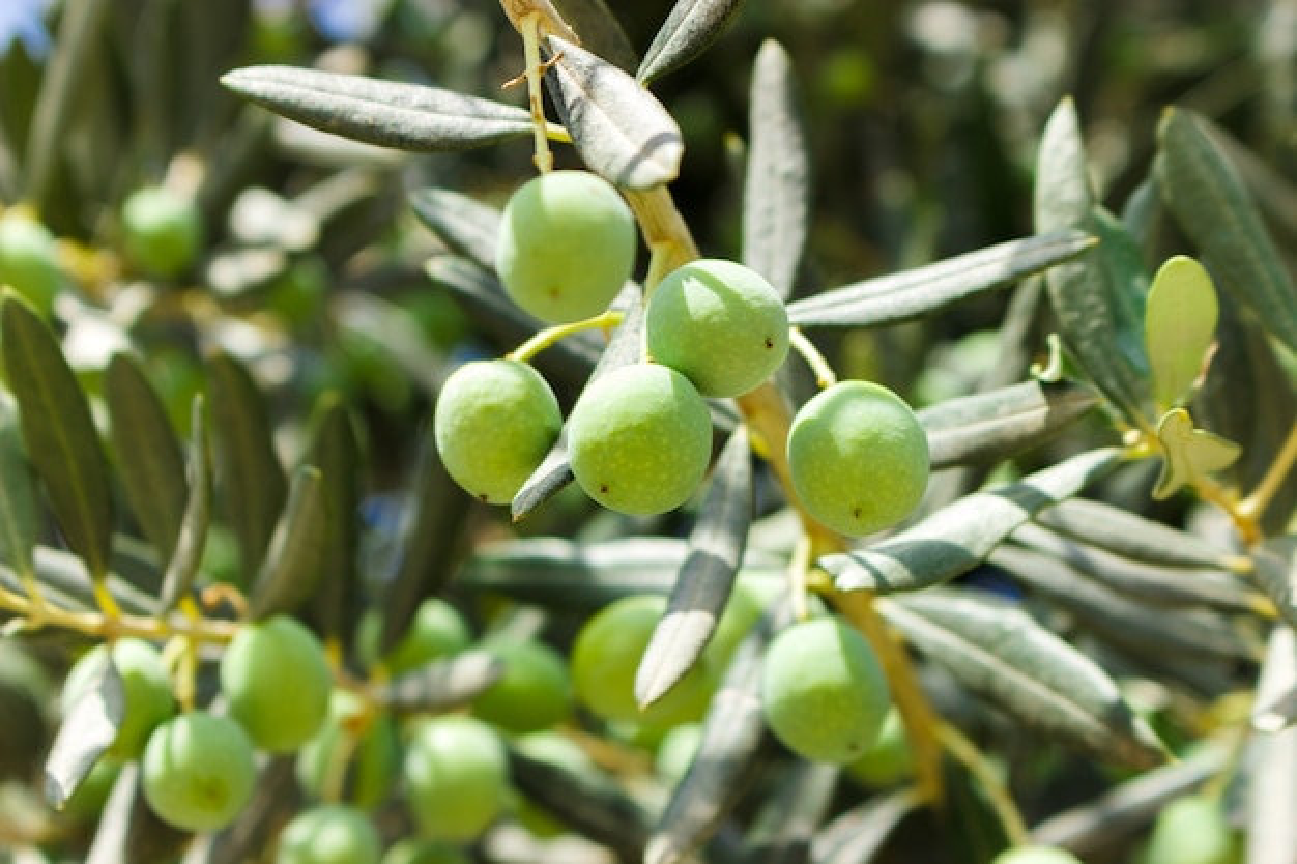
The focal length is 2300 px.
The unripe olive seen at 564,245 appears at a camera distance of 285 millimeters.
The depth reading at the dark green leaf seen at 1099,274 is 345 millimeters.
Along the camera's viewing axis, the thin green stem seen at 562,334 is 321 millimeters out.
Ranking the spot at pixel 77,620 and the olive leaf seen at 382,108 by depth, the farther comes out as the spot at pixel 77,620.
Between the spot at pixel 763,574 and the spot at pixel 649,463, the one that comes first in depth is the spot at pixel 649,463.
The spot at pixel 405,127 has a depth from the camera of 304 millimeters.
